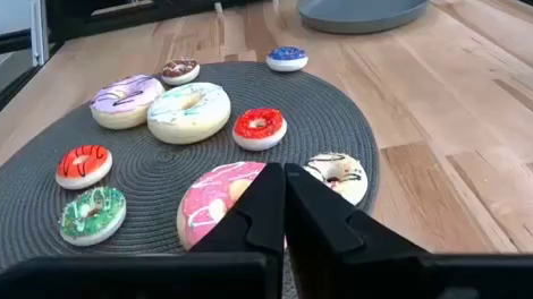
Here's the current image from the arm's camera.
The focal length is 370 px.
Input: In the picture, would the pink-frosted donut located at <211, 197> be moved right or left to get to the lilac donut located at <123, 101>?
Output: Left
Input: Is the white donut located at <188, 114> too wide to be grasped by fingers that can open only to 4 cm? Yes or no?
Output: Yes
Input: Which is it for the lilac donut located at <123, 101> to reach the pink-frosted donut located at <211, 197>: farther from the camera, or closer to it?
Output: Closer
